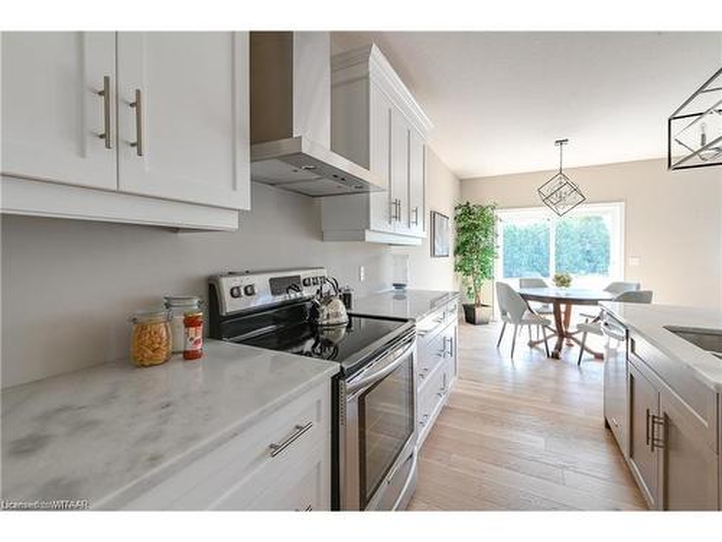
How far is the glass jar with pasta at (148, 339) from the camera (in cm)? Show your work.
Edges: (151, 311), (151, 366)
Real span ≈ 16.6 cm
Apparent span = 366 − 311 = 55 px
Focal length ≈ 330 px
Depth = focal length × real span / apparent span = 330 × 16.6 / 55 = 99.6 cm
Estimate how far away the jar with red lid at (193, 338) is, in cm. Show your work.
Edges: (193, 311), (192, 360)
Real span ≈ 15.7 cm
Apparent span = √((193 − 192)² + (360 − 311)²) = 49 px
Depth = focal length × real span / apparent span = 330 × 15.7 / 49 = 105.7 cm
